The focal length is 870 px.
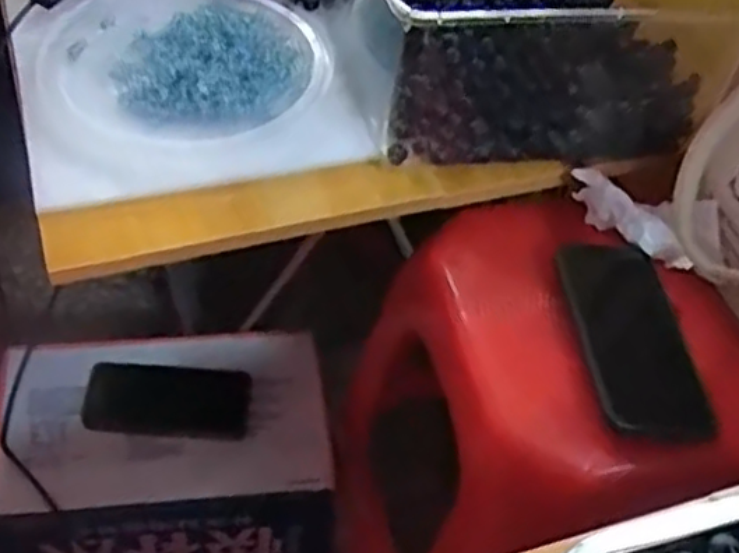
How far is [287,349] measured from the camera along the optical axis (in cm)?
89.4

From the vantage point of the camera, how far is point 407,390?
33.53 inches

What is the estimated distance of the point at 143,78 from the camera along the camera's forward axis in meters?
0.684

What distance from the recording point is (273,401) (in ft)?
2.904

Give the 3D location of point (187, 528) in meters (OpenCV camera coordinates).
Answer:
(-0.176, 0.245, 0.823)

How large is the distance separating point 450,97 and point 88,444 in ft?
1.540

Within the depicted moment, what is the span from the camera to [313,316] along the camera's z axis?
112.7 cm

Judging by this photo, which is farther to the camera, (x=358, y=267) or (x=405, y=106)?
(x=358, y=267)

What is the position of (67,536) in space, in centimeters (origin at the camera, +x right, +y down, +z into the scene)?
(-28.9, 25.0, 80.2)

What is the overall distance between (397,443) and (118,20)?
464 mm

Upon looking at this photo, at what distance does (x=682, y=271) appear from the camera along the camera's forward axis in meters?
0.677

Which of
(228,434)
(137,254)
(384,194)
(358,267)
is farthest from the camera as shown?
(358,267)

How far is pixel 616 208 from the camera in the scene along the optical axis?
68.8cm

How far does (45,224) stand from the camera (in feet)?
1.997

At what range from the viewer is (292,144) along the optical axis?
2.225ft

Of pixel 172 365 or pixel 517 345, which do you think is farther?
pixel 172 365

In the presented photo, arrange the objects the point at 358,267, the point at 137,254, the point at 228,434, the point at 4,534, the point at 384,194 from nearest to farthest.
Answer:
1. the point at 137,254
2. the point at 384,194
3. the point at 4,534
4. the point at 228,434
5. the point at 358,267

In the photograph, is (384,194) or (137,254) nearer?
(137,254)

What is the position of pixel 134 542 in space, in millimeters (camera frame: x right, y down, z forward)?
(-229, 261, 824)

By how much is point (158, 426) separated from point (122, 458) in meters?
0.068

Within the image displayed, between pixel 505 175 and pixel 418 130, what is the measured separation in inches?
3.13

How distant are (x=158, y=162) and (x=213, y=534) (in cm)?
38.6

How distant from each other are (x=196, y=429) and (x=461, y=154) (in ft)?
1.342
